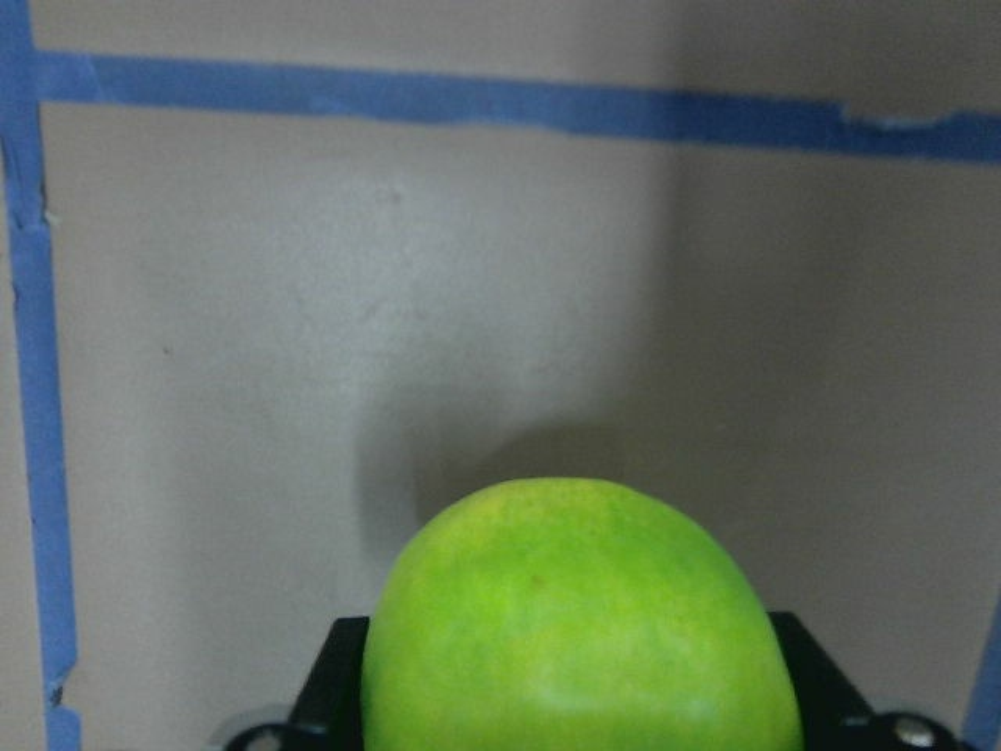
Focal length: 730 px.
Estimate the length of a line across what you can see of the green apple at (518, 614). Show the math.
True size ≈ 7.4 cm
Edge pixels: (373, 614), (765, 614)
Size in pixels = 765 − 373 = 392 px
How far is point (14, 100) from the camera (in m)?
0.15
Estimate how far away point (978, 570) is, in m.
0.17
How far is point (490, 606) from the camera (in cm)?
12.2
